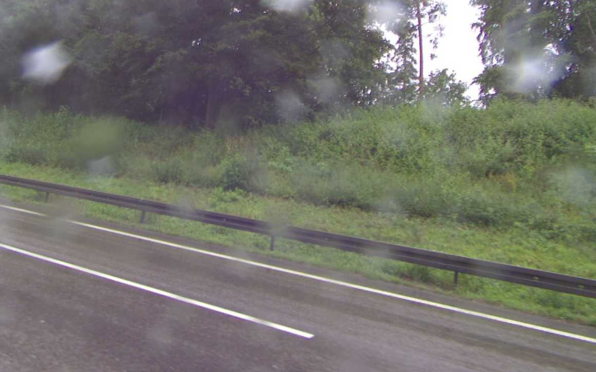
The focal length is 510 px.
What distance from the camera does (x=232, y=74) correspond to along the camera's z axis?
19917 mm

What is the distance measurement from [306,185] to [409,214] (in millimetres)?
3016

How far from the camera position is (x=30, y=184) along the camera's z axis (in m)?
15.4

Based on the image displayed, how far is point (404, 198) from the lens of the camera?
14.0m

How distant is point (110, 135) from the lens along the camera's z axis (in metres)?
22.3

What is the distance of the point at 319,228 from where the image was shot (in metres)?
13.2

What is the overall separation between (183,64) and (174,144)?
3.44 metres

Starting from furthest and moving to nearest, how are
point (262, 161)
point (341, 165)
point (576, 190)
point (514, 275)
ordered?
point (262, 161), point (341, 165), point (576, 190), point (514, 275)

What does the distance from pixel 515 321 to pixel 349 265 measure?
3524 millimetres

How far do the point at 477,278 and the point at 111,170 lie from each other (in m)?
12.8

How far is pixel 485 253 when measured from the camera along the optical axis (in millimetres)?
11643

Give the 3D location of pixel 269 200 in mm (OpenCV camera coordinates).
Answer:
(-875, 394, 15008)

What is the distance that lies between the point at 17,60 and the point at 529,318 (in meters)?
26.1

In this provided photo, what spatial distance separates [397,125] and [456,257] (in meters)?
8.66

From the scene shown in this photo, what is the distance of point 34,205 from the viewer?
14.7 meters

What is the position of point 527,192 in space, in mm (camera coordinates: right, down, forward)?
(5891, 157, 14066)

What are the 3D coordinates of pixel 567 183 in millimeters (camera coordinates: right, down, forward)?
(6547, -73, 13441)

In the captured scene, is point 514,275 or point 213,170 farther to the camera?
point 213,170

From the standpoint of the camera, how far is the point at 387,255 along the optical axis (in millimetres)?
10704

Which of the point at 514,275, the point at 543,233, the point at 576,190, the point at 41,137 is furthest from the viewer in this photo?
the point at 41,137

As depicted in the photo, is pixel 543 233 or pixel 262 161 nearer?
pixel 543 233

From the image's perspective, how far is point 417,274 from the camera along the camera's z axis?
10.8 metres

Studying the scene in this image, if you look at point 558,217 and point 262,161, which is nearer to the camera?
point 558,217
